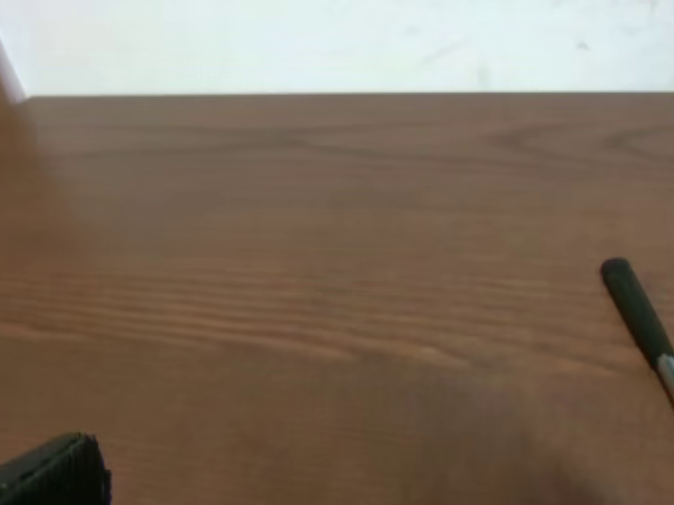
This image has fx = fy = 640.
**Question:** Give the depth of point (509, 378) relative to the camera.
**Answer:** 0.31 m

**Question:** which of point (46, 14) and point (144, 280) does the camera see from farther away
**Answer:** Point (46, 14)

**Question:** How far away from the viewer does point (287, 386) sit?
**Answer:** 0.33 m

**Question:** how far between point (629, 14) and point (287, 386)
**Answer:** 0.41 m

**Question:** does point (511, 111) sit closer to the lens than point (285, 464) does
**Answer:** No

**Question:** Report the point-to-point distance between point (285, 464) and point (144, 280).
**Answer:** 0.18 m

